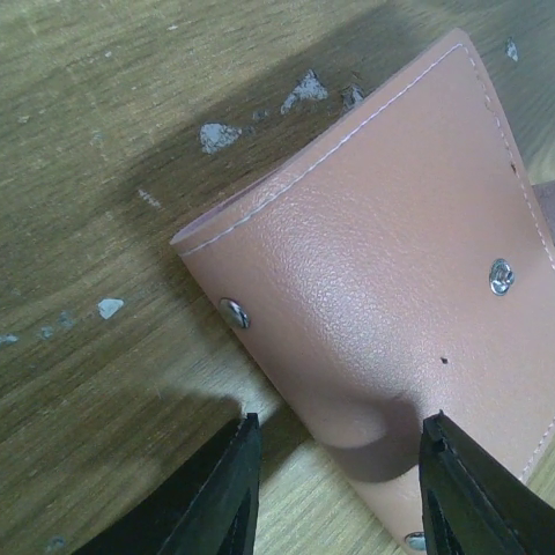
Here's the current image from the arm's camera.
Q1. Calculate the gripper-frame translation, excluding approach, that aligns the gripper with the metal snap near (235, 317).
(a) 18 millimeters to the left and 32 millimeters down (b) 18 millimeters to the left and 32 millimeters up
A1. b

